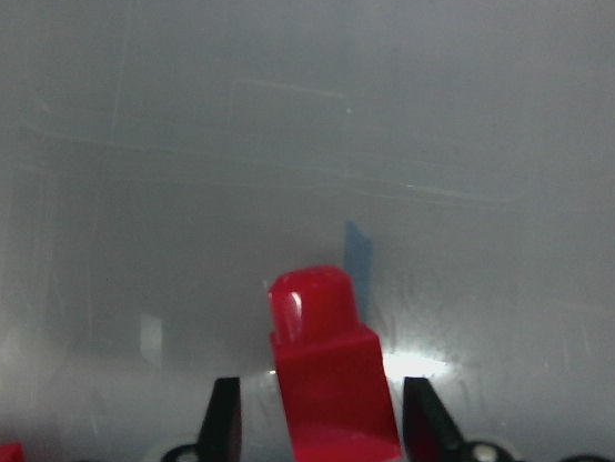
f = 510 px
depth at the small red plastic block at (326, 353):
6in.
